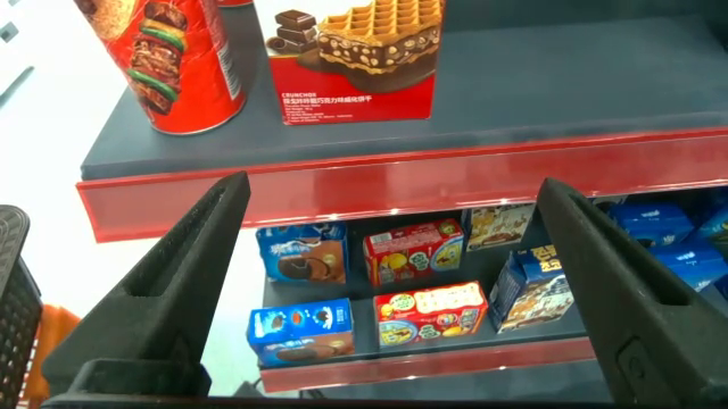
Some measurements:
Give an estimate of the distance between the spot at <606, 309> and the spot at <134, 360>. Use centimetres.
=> 10.4
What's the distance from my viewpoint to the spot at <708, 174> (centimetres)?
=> 23.5
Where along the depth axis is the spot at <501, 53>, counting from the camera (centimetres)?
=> 28.9
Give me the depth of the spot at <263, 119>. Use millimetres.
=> 244
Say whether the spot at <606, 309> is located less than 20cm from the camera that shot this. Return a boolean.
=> true
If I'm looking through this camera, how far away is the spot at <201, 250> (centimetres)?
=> 9.2
